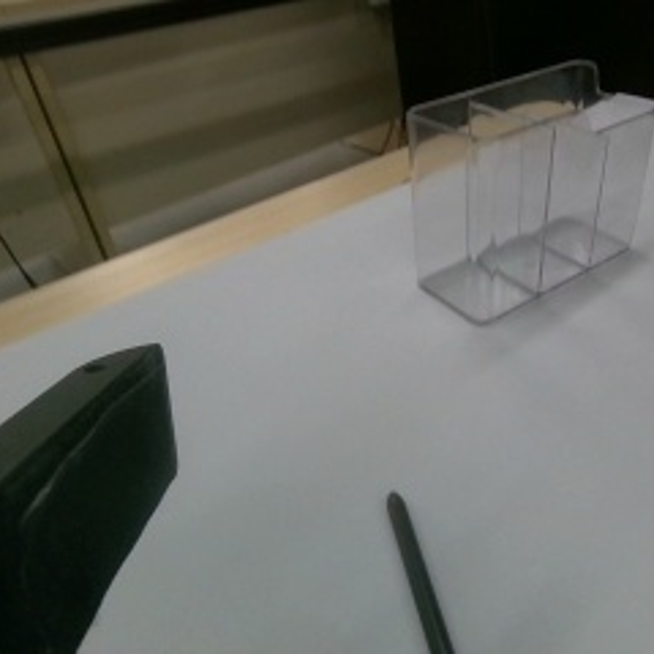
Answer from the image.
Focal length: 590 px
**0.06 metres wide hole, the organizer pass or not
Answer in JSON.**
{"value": false}

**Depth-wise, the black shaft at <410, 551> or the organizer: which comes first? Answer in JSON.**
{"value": "black shaft"}

